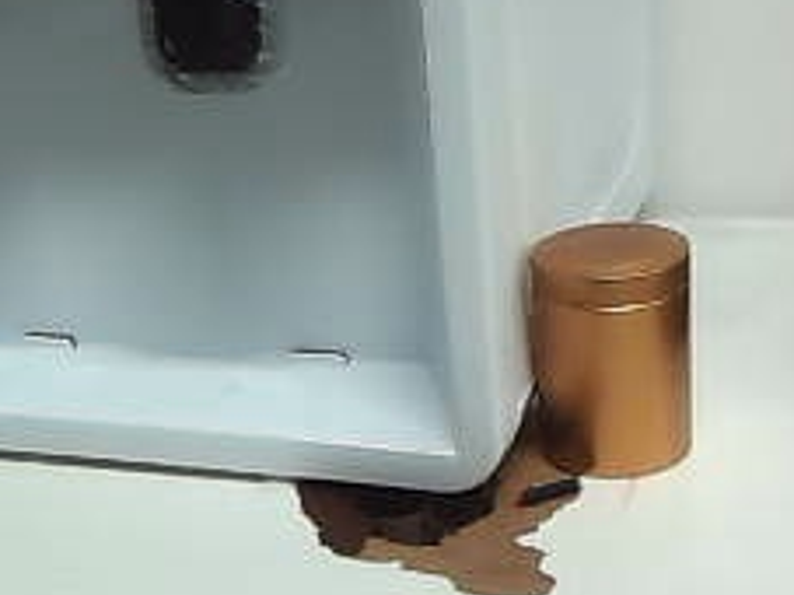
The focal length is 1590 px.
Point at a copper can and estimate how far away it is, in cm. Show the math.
Pixel: (606, 313)
Edge pixels: (608, 225), (608, 474)
Span in pixels = 474 - 225 = 249 px
True span ≈ 7.4 cm
Depth = focal length × true span / span in pixels = 1590 × 7.4 / 249 = 47.3 cm
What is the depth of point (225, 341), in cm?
52.0
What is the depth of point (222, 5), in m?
0.419
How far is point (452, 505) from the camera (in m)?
0.467
